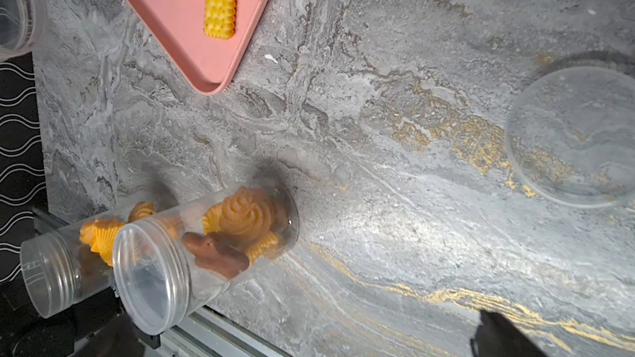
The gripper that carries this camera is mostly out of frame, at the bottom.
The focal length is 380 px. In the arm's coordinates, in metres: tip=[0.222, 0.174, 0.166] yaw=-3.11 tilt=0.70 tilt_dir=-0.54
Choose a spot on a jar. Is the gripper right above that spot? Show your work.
Jar: at (186, 252)
Going straight down, the gripper lands at: (469, 191)
Offset right in the image ≈ -0.139 m
Offset up in the image ≈ -0.039 m
Image right, in the arm's axes = (cos(yaw), sin(yaw)) = (cos(-3.11), sin(-3.11)) = (-1.000, -0.032)
Image up, in the arm's axes = (-sin(yaw), cos(yaw)) = (0.032, -1.000)
Move = offset right * image right + offset up * image up = -0.139 * (-1.000, -0.032) + (-0.039) * (0.032, -1.000) = (0.138, 0.043) m
Target = tip + move = (0.222, 0.174) + (0.138, 0.043) = (0.360, 0.217) m
Distance to move = sqrt(0.138^2 + 0.043^2) = 0.145 m
Lined up (within 0.02 m)? 0.145 >= 0.02, so no
